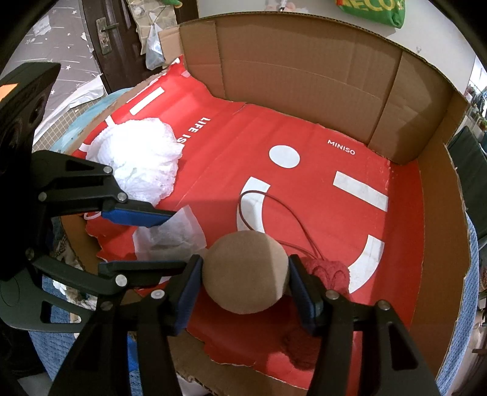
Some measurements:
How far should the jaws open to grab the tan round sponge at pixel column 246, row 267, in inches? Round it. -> approx. 2 inches
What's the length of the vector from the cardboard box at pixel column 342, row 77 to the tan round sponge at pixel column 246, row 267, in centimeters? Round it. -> approx. 20 centimeters
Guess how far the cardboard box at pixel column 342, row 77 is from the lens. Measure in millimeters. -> approx. 137 millimeters
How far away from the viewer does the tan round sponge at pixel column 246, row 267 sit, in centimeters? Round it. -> approx. 11 centimeters
